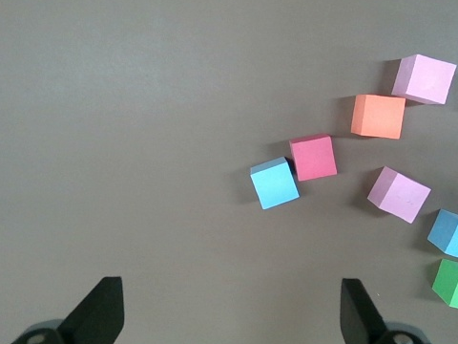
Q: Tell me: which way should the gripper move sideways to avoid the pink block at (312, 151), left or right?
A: Left.
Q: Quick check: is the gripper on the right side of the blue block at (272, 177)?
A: Nope.
